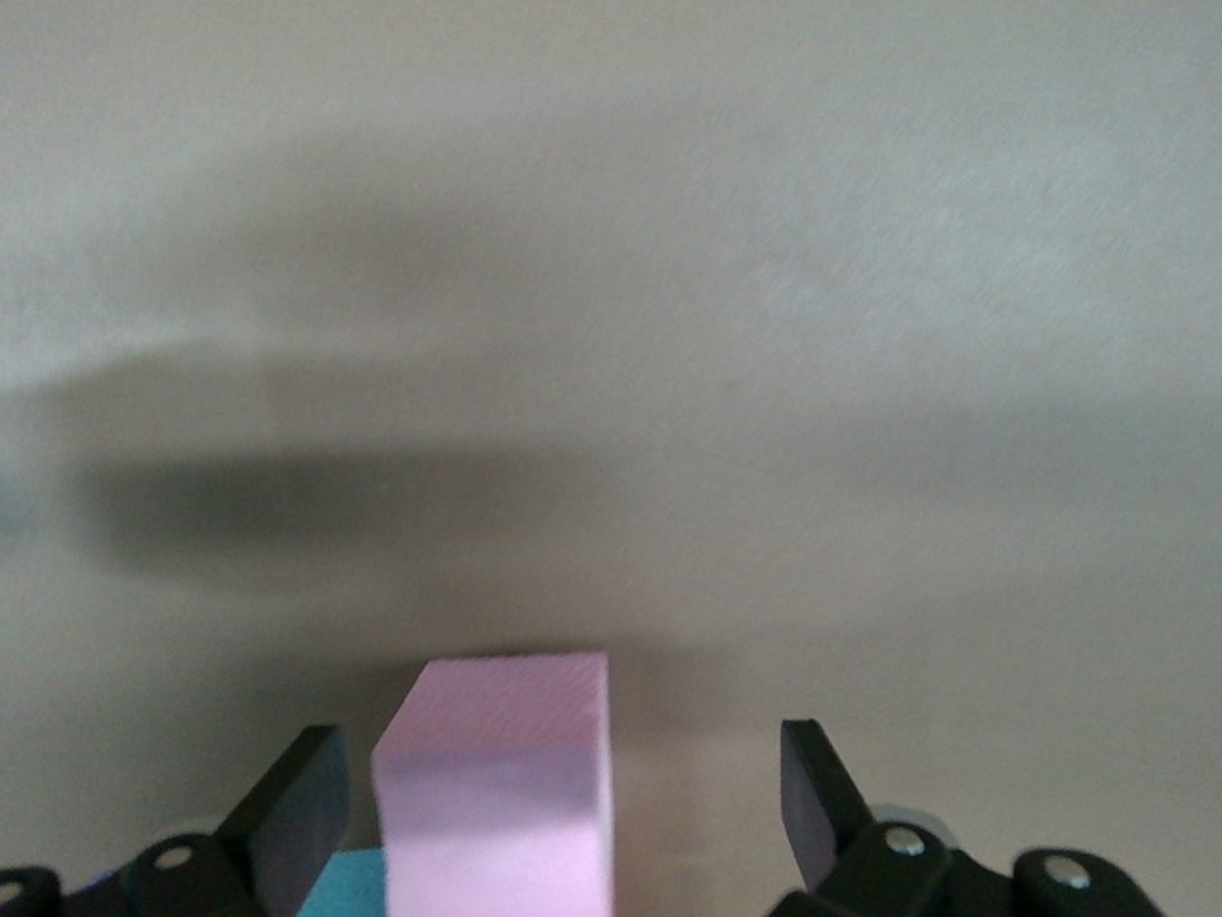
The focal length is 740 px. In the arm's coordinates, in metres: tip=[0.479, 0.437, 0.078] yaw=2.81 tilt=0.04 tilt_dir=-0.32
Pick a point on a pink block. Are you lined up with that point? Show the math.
Pink block: at (493, 753)
Going straight down, the gripper lands at: (591, 613)
Gap right in the picture ~ -0.021 m
Gap up in the picture ~ -0.016 m
Picture right, in the arm's axes = (cos(yaw), sin(yaw)) = (cos(2.81), sin(2.81)) = (-0.946, 0.326)
Picture up, in the arm's axes = (-sin(yaw), cos(yaw)) = (-0.326, -0.946)
Move = gap right * picture right + gap up * picture up = -0.021 * (-0.946, 0.326) + (-0.016) * (-0.326, -0.946) = (0.025, 0.008) m
Goal = tip + move = (0.479, 0.437) + (0.025, 0.008) = (0.504, 0.445) m
Distance to move = sqrt(0.025**2 + 0.008**2) = 0.026 m
Lined up (within 0.02 m)? 0.026 >= 0.02, so no
